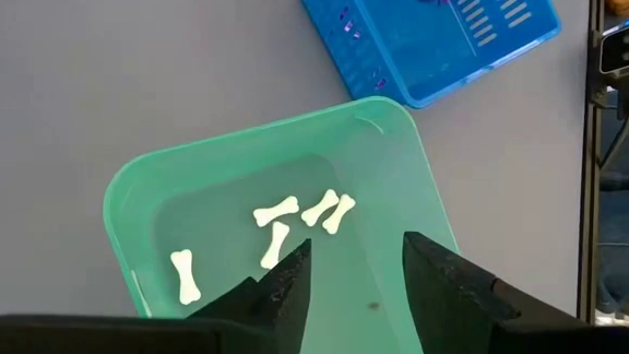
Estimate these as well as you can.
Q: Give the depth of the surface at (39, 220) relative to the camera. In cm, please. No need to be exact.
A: 16
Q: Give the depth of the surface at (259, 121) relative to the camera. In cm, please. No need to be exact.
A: 21
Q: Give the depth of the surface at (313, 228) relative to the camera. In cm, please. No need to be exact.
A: 21
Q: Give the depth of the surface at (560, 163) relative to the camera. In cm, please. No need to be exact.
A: 32
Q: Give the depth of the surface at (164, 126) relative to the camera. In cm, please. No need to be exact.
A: 18
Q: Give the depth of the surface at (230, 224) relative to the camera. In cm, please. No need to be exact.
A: 19
